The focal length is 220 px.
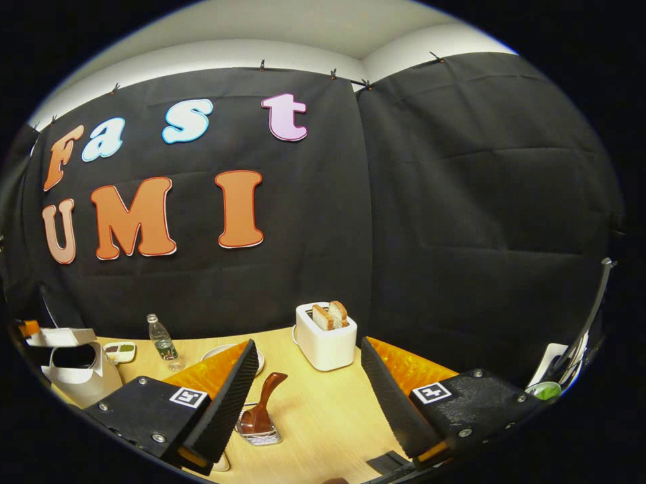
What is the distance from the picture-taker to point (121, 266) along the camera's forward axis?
516mm

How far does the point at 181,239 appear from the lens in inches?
24.63

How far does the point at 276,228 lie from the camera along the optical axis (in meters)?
0.762

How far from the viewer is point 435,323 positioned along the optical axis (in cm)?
63.8

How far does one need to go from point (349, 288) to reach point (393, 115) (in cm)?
87.4

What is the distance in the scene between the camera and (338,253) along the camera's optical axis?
2.848 ft

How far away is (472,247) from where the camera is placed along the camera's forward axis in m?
0.551

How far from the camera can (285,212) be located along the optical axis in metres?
0.768

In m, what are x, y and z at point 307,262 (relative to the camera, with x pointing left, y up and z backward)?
(0.057, -0.090, -0.823)

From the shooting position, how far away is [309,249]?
0.821 meters

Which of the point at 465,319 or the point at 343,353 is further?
the point at 465,319

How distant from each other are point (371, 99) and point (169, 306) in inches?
53.26

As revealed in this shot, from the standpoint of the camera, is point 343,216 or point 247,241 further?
point 343,216

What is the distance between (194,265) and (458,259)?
88.4cm

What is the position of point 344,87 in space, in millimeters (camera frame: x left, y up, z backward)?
(-135, 924, -850)

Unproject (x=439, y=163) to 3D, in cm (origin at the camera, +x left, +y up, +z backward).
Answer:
(-40.9, 30.6, -62.3)

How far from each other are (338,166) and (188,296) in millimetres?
822

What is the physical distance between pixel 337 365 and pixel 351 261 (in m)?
0.503

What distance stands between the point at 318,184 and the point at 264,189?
21.1 centimetres

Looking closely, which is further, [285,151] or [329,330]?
[285,151]

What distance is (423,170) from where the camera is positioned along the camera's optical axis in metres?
0.676
